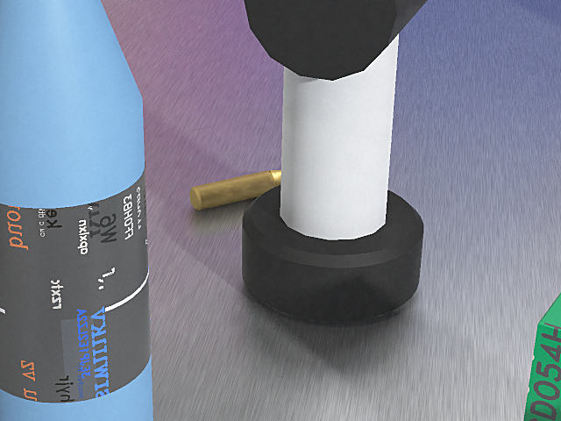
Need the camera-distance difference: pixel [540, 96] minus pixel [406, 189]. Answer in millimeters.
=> 125 mm.
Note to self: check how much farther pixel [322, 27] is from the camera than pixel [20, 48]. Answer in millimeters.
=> 111 mm.
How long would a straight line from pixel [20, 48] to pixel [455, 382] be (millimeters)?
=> 233 mm.
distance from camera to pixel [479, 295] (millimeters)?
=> 551 mm.
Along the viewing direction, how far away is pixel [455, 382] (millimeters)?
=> 489 mm.
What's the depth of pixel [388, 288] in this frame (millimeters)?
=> 522 mm.
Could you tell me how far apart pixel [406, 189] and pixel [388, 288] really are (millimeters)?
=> 133 mm.
